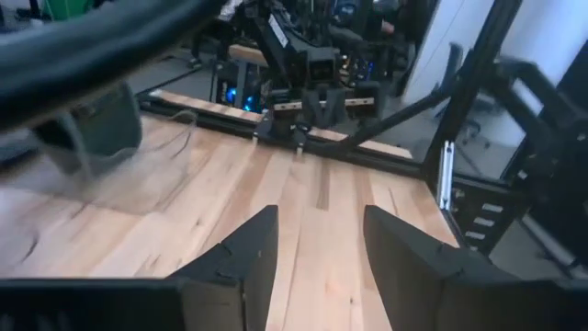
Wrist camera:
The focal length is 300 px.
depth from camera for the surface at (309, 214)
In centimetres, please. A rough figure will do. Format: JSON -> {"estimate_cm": 51}
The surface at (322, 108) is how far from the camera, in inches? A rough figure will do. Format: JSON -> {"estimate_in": 20}
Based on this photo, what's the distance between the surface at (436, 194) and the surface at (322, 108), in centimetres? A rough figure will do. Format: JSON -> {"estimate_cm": 34}
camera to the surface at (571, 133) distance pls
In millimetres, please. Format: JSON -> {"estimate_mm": 633}
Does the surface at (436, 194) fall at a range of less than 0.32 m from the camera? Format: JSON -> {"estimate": false}
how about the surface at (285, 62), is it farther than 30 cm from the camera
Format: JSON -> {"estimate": true}
